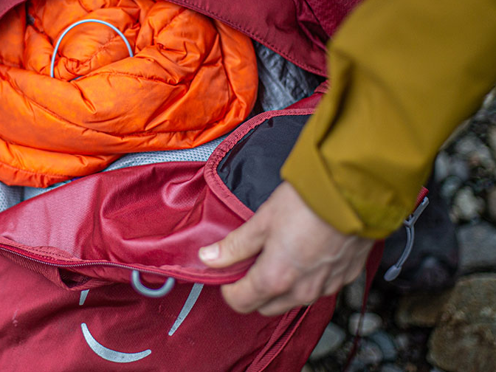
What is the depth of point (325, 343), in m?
0.985
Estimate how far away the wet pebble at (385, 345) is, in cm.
98.6
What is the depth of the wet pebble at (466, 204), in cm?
102.6
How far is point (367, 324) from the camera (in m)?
0.996
